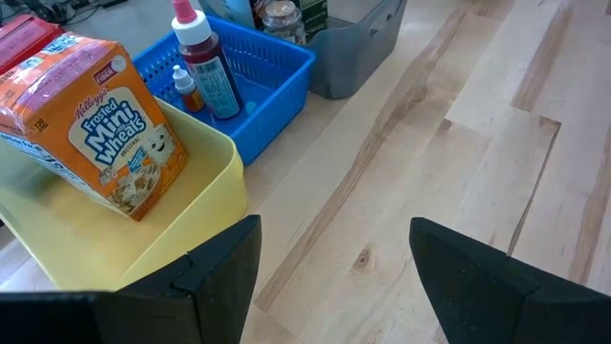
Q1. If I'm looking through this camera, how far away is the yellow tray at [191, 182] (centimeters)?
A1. I'd say 27.1 centimeters.

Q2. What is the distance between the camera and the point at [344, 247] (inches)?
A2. Around 9.0 inches.

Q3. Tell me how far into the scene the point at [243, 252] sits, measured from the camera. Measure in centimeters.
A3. Roughly 8.6 centimeters from the viewpoint.

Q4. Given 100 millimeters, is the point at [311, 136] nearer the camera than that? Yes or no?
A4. No

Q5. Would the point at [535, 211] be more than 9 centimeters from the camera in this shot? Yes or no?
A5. Yes

